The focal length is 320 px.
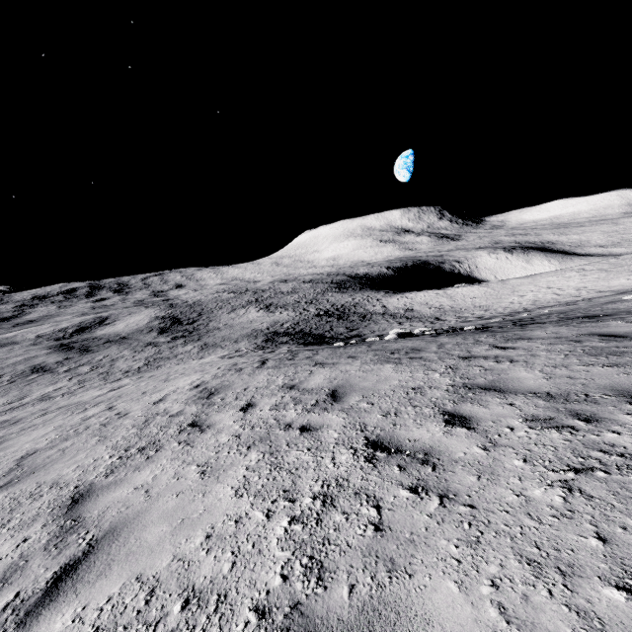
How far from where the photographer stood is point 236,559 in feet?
7.89

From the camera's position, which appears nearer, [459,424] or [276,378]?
[459,424]

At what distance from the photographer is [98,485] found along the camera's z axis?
4457 millimetres

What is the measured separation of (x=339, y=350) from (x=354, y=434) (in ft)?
27.7

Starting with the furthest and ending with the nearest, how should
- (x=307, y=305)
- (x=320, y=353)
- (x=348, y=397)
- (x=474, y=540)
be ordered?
(x=307, y=305)
(x=320, y=353)
(x=348, y=397)
(x=474, y=540)

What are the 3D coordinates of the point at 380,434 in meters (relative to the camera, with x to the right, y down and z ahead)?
(0.80, 1.46, 3.90)

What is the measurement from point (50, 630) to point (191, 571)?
94cm

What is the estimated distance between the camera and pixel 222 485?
3.58 m

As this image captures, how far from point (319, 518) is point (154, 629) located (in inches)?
49.5

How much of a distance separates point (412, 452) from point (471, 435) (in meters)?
0.69

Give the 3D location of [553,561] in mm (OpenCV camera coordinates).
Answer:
(1371, 1417, 1824)

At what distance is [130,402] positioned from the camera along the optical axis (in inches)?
415

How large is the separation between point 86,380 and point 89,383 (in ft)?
6.88

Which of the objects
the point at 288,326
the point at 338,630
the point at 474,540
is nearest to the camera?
the point at 338,630

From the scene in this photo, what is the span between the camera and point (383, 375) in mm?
6547

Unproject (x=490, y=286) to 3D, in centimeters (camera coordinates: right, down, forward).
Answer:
(2682, -448, 4862)

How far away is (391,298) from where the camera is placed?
5822 cm

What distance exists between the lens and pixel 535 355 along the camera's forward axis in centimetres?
596

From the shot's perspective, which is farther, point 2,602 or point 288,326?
point 288,326

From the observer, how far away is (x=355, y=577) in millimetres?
2002

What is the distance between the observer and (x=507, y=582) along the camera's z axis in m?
1.76

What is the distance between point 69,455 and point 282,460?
5.05 metres
